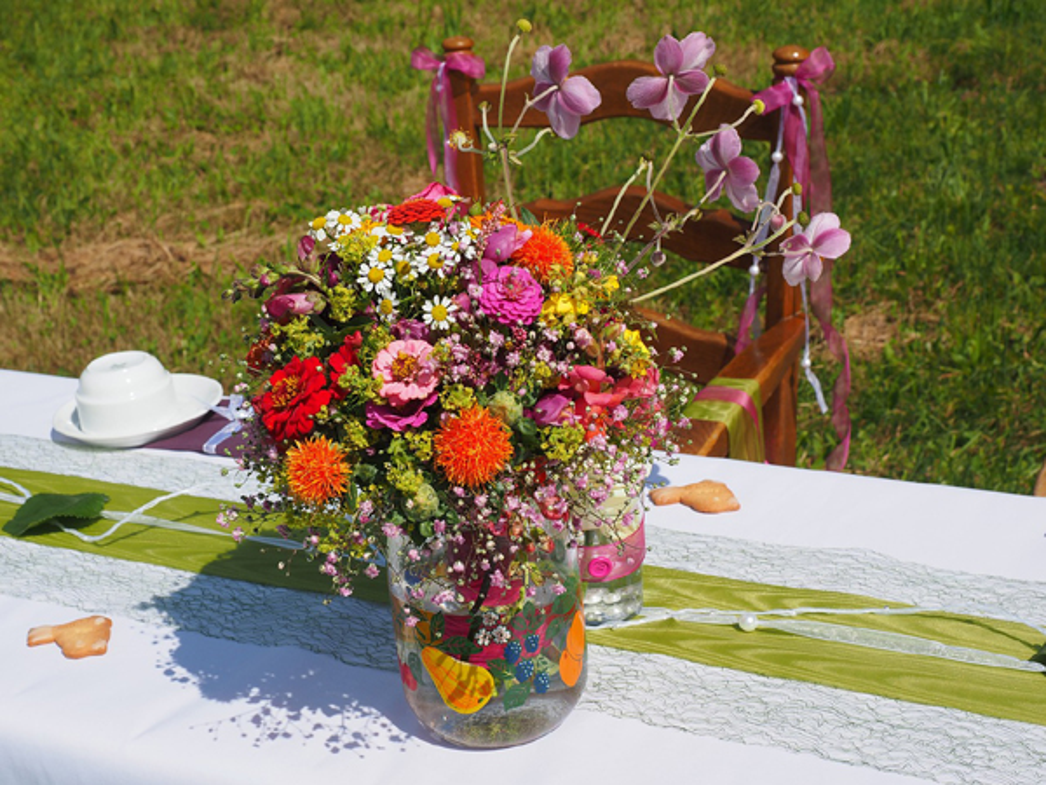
Lengthwise, the chair backrest @ column 684, row 243 comes in at around 0.56 m.
Lengthwise, the pink ribbon on chair @ column 818, row 201 comes in at around 0.42 m.
From where the picture was taken, the glass jar vase @ column 489, row 634 is about 1.04 m away.
The span of the glass jar vase @ column 489, row 634 from edge to edge is 0.12 m.
